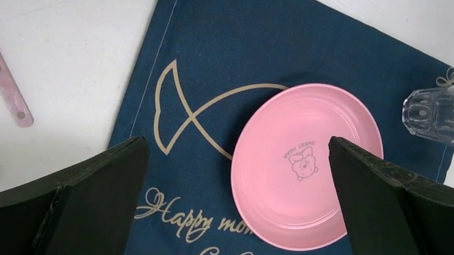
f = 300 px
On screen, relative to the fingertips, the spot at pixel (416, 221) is lower.
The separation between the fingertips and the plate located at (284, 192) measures 9.4in.
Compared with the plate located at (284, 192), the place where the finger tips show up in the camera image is higher.
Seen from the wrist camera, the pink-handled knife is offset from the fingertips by 8.6in to the left.
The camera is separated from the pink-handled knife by 11.0in.
